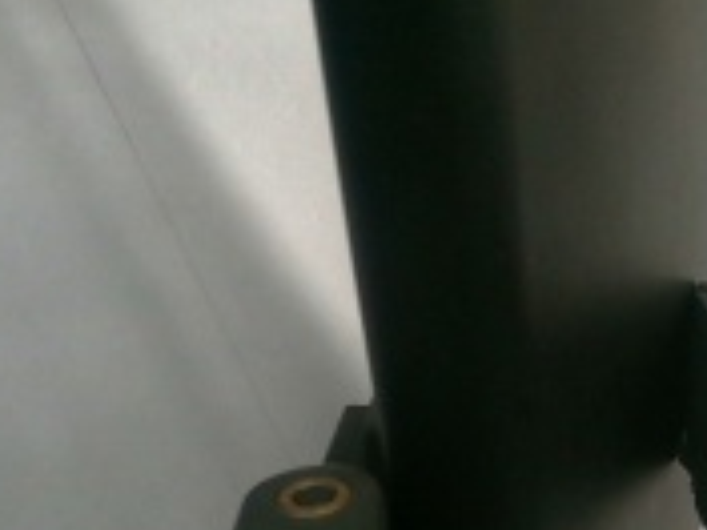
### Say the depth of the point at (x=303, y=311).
Roughly 19.9 centimetres.

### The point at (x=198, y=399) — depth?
Roughly 18.6 centimetres.

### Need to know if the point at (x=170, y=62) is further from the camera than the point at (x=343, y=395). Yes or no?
Yes.

